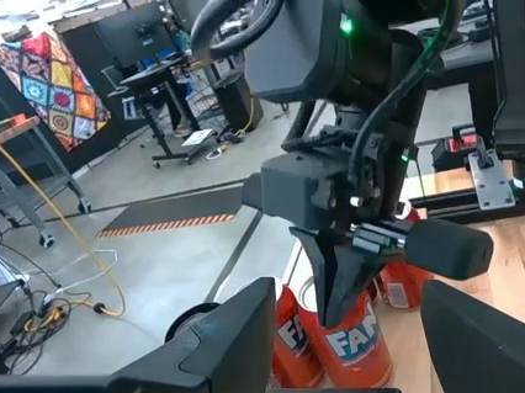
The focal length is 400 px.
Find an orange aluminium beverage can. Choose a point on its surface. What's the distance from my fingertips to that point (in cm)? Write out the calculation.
Where the fingertips would meet: pixel (350, 295), depth ≈ 11.0 cm
Orange aluminium beverage can: pixel (349, 345), depth ≈ 34.8 cm
Ahead = object depth − fingertip depth = 34.8 − 11.0 = 23.8 cm
Right of the fingertips ≈ 2.2 cm
Down from the fingertips ≈ 8.6 cm
Total distance = √(ahead² + right² + down²) = √(23.8² + 2.2² + 8.6²) = 25.4 cm
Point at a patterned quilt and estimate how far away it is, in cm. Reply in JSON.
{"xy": [36, 62], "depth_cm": 482.8}
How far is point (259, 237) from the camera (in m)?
2.532
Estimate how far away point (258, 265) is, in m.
2.286
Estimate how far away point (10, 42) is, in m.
4.635
